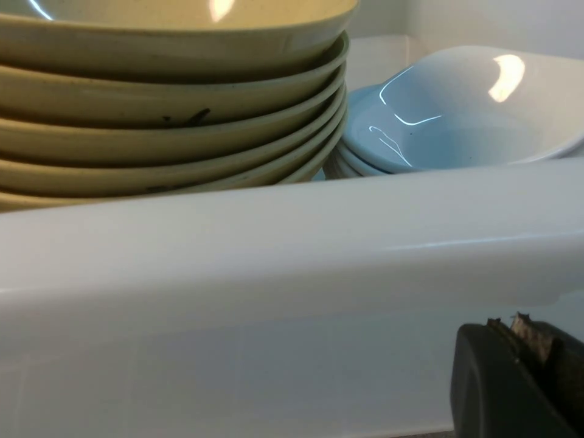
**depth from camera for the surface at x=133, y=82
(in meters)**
0.194m

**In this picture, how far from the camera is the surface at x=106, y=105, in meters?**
0.195m

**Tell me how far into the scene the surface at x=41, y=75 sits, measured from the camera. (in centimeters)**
18.3cm

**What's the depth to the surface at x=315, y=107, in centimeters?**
25.0cm

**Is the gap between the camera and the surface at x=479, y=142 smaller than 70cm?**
yep

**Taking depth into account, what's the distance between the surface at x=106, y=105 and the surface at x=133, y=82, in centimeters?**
1.2cm

